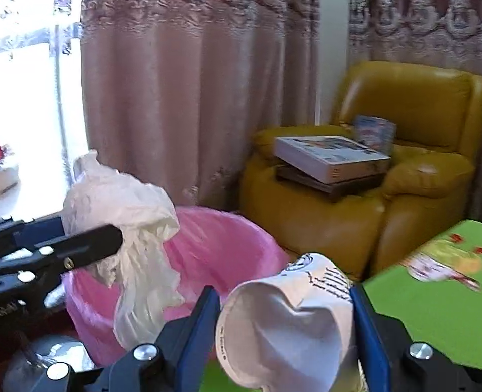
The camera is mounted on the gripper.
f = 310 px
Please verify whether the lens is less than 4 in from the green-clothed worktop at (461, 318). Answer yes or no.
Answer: No
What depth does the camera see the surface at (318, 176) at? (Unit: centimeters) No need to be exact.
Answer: About 102 cm from the camera.
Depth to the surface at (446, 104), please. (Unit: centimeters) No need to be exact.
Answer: About 113 cm from the camera.
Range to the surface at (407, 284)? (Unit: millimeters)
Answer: 294 mm.
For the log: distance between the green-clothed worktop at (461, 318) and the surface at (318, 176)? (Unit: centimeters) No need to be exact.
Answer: ~82 cm
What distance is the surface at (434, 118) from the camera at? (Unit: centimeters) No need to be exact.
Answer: Maybe 119 cm.
